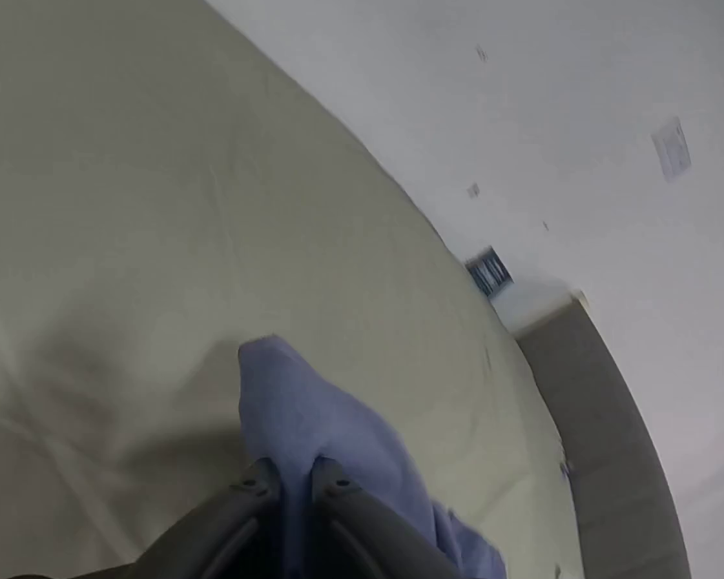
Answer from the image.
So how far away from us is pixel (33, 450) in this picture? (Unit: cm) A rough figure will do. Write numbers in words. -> Ten centimetres
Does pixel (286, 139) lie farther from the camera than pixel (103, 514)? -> Yes
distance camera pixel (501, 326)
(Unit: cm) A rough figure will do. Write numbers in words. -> One hundred twenty centimetres
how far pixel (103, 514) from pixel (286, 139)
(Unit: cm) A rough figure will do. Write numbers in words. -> Fifty-two centimetres
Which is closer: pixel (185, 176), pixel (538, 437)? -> Pixel (185, 176)
